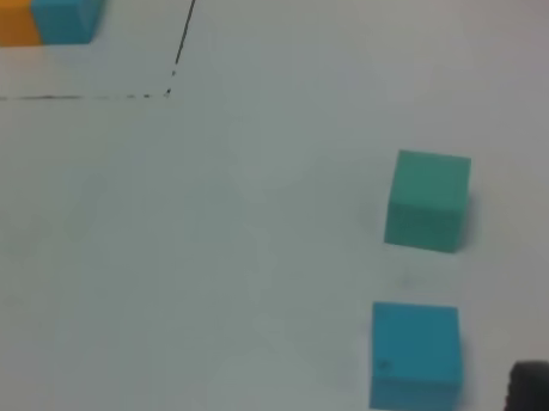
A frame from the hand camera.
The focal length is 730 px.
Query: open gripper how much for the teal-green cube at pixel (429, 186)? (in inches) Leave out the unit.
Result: 1.5
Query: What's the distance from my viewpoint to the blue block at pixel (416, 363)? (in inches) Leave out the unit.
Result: 13.1
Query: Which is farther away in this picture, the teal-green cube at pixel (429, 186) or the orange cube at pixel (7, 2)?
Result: orange cube
